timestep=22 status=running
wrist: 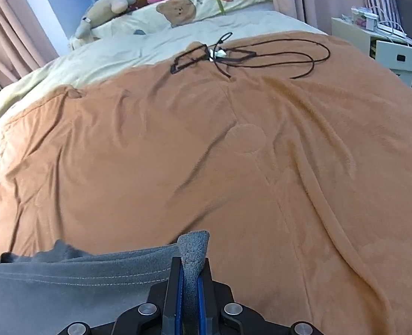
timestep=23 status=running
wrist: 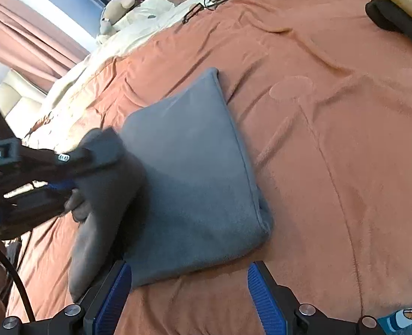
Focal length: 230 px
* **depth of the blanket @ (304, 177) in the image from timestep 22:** 0.289m
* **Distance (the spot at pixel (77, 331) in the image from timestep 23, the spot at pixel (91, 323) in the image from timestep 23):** 0.007m
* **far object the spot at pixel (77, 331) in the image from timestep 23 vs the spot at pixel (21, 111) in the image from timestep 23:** the spot at pixel (21, 111) in the image from timestep 23
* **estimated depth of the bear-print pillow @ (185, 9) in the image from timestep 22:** 1.123m
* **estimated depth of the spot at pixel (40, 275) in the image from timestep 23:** 0.395m
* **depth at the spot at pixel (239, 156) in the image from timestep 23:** 0.241m
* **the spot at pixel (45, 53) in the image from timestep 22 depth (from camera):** 1.130m
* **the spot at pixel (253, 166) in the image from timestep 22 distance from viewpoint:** 0.321m
